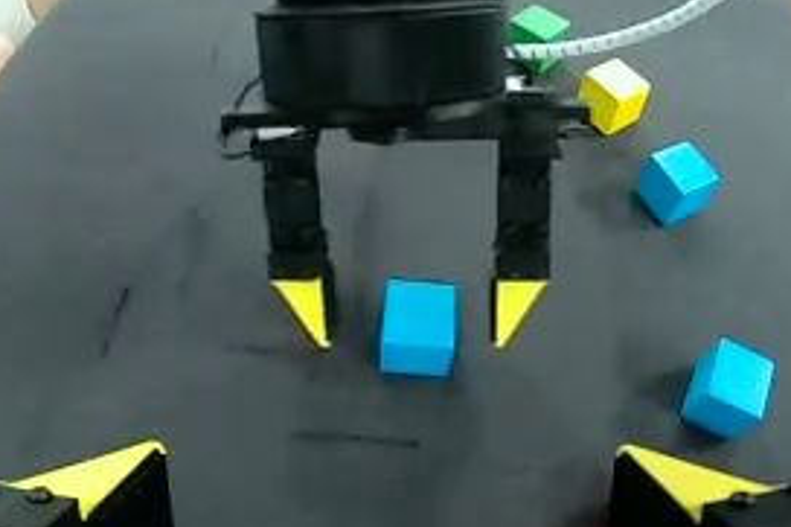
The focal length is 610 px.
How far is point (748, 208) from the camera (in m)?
0.326
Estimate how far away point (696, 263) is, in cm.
30.3
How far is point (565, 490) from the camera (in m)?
0.236
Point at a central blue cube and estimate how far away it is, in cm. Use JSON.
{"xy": [423, 327], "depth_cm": 25.0}
